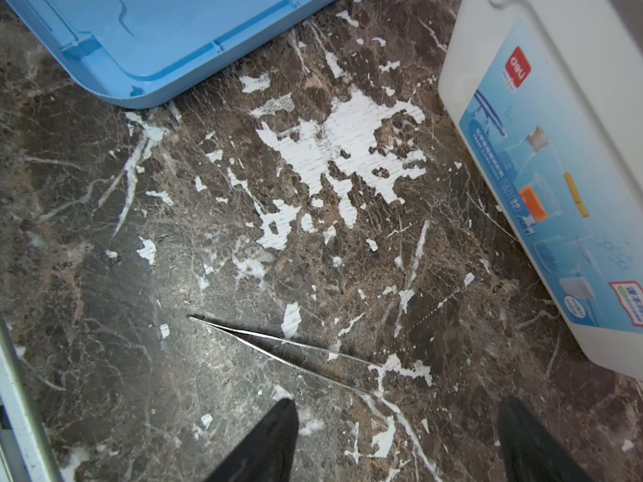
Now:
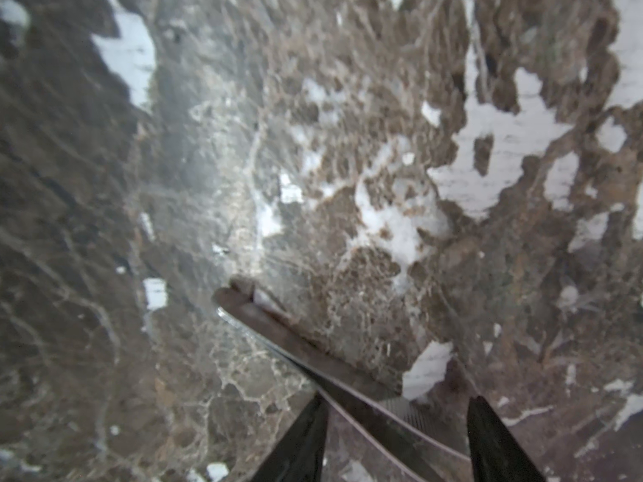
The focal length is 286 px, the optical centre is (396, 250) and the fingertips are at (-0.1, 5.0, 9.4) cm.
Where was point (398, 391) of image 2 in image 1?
[282, 335]
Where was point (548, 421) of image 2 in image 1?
[365, 322]
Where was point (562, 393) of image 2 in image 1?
[363, 304]
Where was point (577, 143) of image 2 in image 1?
[306, 210]
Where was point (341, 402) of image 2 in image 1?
[253, 342]
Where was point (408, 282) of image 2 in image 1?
[265, 283]
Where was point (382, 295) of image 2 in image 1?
[256, 293]
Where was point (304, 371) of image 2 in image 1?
[228, 332]
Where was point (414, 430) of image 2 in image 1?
[301, 345]
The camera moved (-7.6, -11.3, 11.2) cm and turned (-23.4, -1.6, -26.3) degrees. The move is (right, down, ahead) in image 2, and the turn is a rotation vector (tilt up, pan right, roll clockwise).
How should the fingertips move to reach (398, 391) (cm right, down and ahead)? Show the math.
Match in image 1: (282, 335)
Lens distortion: small
Without the rotation = (282, 335) rotated by (23.4, 1.6, 26.3) degrees = (292, 163)
Parallax in y = 163 - 391 = -228 px
Pixels from centre = 163 - 250 = -87 px
Depth = (focal length × move down - pixels from centre × move ahead) / parallax = (286 × (-11.3) - (-87) × 11.2) / (-228) = (-3231.8 - (-974.4)) / (-228) = -2257.4 / (-228) = 9.9 cm
Right of the camera ≈ 0.1 cm
Down from the camera ≈ 4.6 cm
From the fingertips = (right, down, depth) - fingertips = (0.1, 4.6, 9.9) - (-0.1, 5.0, 9.4) = (0.2, -0.4, 0.5) cm
Between the fingers? maybe
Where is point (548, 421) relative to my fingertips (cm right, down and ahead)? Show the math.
Match in image 1: (365, 322)
Lens distortion: small
Without the rotation = (365, 322) rotated by (23.4, 1.6, 26.3) degrees = (371, 188)
Parallax in y = 188 - 421 = -233 px
Pixels from centre = 188 - 250 = -62 px
Depth = (focal length × move down - pixels from centre × move ahead) / parallax = (286 × (-11.3) - (-62) × 11.2) / (-233) = (-3231.8 - (-694.4)) / (-233) = -2537.4 / (-233) = 10.9 cm
Right of the camera ≈ 5.8 cm
Down from the camera ≈ 6.1 cm
From the fingertips = (right, down, depth) - fingertips = (5.8, 6.1, 10.9) - (-0.1, 5.0, 9.4) = (5.9, 1.1, 1.5) cm
Between the fingers? no
